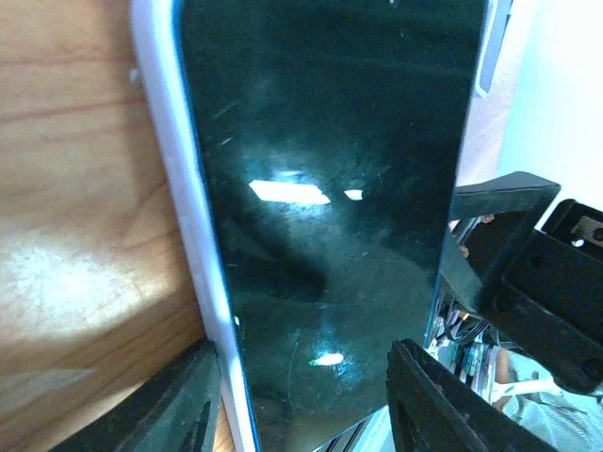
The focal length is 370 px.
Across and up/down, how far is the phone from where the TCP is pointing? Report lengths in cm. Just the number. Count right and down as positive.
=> (0.1, -6.0)
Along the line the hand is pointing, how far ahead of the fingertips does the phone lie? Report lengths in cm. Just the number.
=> 0.7
